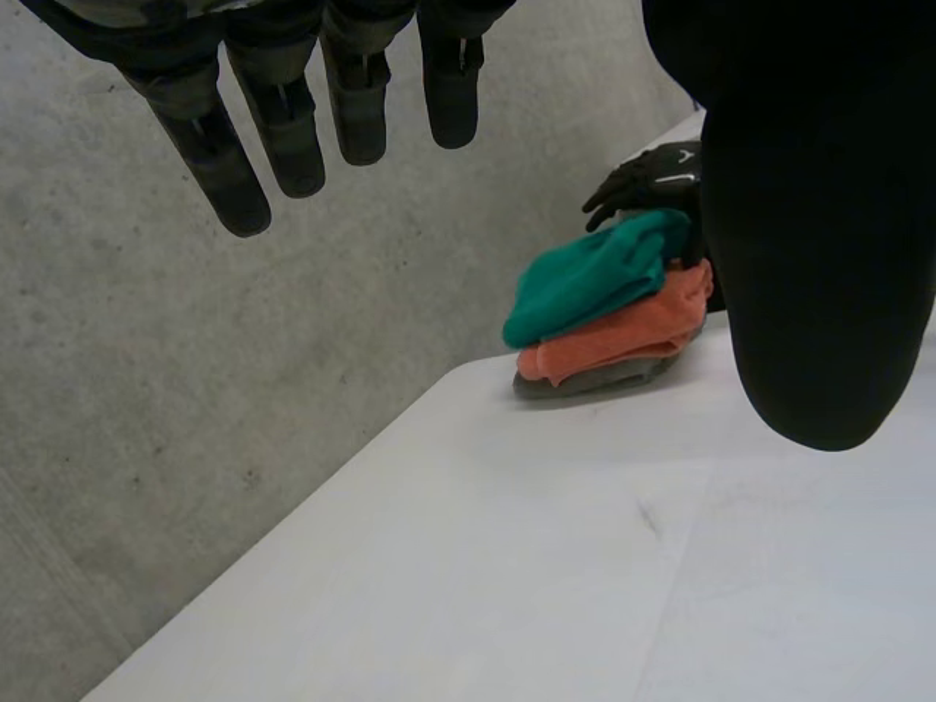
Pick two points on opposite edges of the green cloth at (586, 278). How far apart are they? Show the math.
Real size ≈ 22.0 cm
Endpoints: (512, 311), (686, 236)
Size in the image = √((686 - 512)² + (311 - 236)²) = 189 px
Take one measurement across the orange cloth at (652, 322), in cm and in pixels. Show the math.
Real size ≈ 20.7 cm
Endpoints: (548, 379), (712, 291)
Size in the image = √((712 - 548)² + (379 - 291)²) = 186 px
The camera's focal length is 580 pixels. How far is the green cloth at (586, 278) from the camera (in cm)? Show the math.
Distance = focal length · real size / size in the image = 580 · 22.0 / 189 = 67.5 cm
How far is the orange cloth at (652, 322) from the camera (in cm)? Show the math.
Distance = focal length · real size / size in the image = 580 · 20.7 / 186 = 64.5 cm
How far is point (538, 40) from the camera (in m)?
1.50
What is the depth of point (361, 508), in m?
0.69
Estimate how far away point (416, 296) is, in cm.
102.2
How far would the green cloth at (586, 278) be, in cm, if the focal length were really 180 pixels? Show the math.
Distance = focal length · real size / size in the image = 180 · 22.0 / 189 = 21.0 cm
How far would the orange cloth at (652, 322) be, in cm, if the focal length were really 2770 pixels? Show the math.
Distance = focal length · real size / size in the image = 2770 · 20.7 / 186 = 308.3 cm
